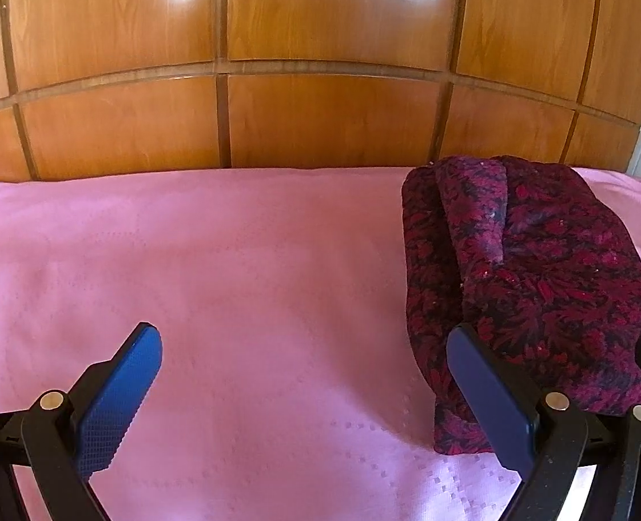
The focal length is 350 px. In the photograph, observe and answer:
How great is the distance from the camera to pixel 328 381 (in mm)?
244

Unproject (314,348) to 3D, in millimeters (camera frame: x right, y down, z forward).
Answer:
(-4, 67, 264)

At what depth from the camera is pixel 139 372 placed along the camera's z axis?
0.09m

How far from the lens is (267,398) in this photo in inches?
9.00

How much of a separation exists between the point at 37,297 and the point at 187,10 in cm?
39.1

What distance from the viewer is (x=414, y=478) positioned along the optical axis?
19.0 cm

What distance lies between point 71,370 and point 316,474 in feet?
0.64

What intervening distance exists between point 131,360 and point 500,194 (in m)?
0.27

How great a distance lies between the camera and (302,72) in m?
0.45

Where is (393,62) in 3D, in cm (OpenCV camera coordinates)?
(11.4, -29.6, 46.6)

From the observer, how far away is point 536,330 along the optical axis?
0.15 metres

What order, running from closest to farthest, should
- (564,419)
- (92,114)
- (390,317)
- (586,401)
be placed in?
(564,419) < (586,401) < (390,317) < (92,114)

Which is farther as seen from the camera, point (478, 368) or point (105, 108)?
point (105, 108)

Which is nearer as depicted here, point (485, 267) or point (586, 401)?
point (586, 401)

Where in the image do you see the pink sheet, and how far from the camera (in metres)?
(191, 283), 0.302 metres

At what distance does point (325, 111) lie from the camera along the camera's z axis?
0.50 m

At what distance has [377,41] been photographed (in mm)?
439

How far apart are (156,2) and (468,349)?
500mm
